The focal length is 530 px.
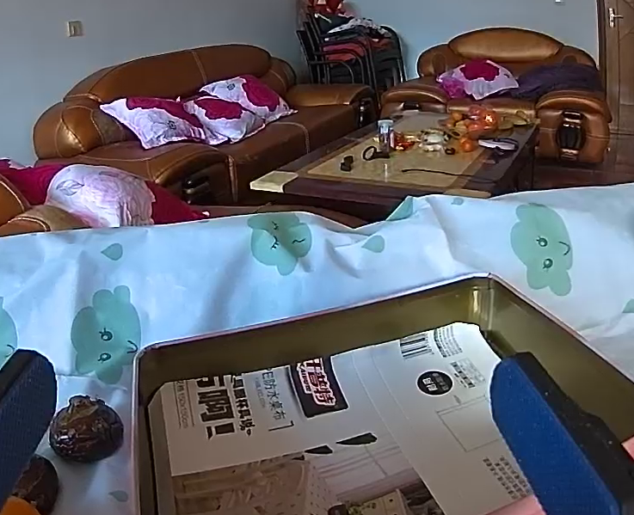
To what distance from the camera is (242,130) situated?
2675 mm

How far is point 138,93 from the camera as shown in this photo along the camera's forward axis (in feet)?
8.619

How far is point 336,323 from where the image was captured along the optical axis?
0.280m

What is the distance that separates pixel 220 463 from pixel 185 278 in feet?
0.412

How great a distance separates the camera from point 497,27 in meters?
3.787

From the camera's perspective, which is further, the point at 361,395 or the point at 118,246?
the point at 118,246

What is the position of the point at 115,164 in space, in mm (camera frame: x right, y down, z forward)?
(-826, -374, 2038)

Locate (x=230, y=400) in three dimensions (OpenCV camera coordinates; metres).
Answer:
(-0.044, 0.075, 0.268)

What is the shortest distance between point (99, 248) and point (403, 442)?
0.224m

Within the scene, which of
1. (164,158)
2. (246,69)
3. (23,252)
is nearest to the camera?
(23,252)

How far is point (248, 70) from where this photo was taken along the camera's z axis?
11.157 ft

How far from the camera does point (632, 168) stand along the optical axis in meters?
2.994

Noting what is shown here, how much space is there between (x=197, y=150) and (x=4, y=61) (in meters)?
1.143

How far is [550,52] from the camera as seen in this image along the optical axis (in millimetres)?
3400

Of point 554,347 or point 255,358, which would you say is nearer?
point 554,347

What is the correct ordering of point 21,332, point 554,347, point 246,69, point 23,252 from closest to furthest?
point 554,347 → point 21,332 → point 23,252 → point 246,69

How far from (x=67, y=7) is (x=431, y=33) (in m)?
2.906

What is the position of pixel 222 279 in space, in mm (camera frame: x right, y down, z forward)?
(-58, 14, 320)

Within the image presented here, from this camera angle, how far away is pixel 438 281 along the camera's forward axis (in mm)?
316

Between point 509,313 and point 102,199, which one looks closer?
point 509,313

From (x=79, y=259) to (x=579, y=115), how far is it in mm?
3272

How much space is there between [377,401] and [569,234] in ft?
0.567

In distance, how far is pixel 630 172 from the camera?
2933 mm
